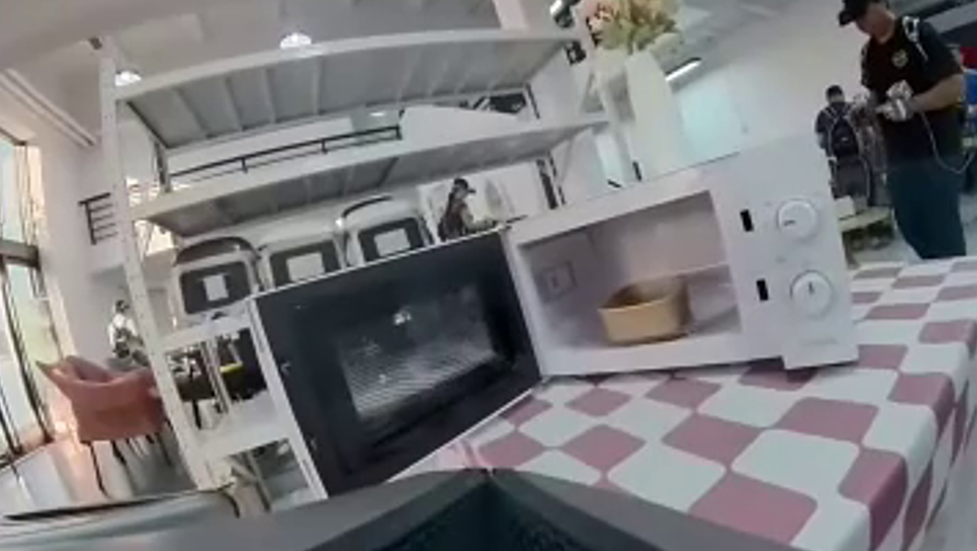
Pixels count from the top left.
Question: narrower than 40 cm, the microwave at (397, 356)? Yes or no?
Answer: Yes.

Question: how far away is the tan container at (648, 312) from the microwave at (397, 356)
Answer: Looks like 31.5 cm.

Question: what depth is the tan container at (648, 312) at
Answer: Estimated at 51.2 cm.

